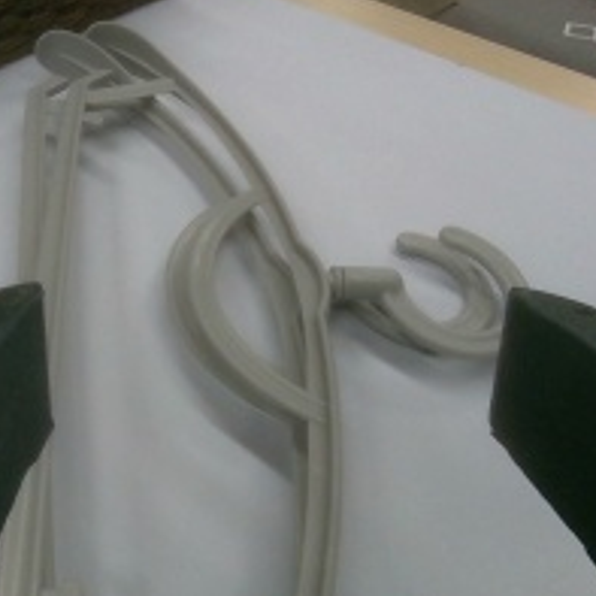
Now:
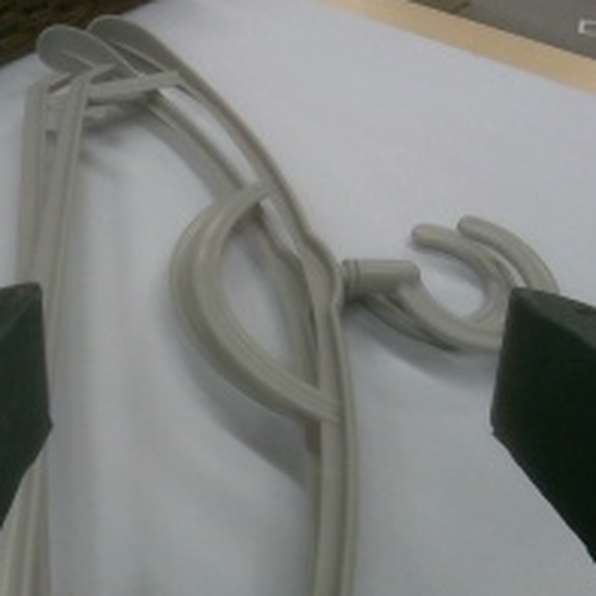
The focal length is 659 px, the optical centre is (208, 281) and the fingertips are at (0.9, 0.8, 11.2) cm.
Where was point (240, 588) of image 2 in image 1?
[232, 576]
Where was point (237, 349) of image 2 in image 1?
[229, 351]
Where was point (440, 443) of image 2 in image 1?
[419, 442]
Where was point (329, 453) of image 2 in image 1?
[315, 451]
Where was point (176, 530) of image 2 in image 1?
[172, 522]
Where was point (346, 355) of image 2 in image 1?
[332, 358]
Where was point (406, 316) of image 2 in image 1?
[390, 321]
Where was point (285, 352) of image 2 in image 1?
[275, 354]
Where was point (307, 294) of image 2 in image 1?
[296, 300]
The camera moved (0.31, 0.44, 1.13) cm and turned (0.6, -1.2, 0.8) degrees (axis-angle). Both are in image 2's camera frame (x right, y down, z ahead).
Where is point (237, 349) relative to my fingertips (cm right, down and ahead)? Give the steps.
Same point in image 1: (229, 351)
Lens distortion: small
Without the rotation = (229, 351) rotated by (-0.6, 1.2, -0.8) degrees = (244, 358)
Parallax in y = 358 - 349 = 9 px, too small to triangulate
Estimated depth ≈ 22.1 cm
Right of the camera = (x - centre x) × depth / focal length = (237 - 208) × 22.1 / 659 = 1.0 cm
Down from the camera = (y - centre y) × depth / focal length = (349 - 281) × 22.1 / 659 = 2.3 cm
Offset = (right, down, depth) - fingertips = (1.0, 2.3, 22.1) - (0.9, 0.8, 11.2) = (0.1, 1.5, 10.9) cm
Would closing now pinch that exact spot? no
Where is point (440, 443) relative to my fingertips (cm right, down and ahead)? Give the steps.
Same point in image 1: (419, 442)
Lens distortion: small
Without the rotation = (419, 442) rotated by (-0.6, 1.2, -0.8) degrees = (437, 447)
Parallax in y = 447 - 443 = 4 px, too small to triangulate
Estimated depth ≈ 20.6 cm
Right of the camera = (x - centre x) × depth / focal length = (440 - 208) × 20.6 / 659 = 7.3 cm
Down from the camera = (y - centre y) × depth / focal length = (443 - 281) × 20.6 / 659 = 5.1 cm
Offset = (right, down, depth) - fingertips = (7.3, 5.1, 20.6) - (0.9, 0.8, 11.2) = (6.4, 4.3, 9.4) cm
Would closing now pinch that exact spot? no
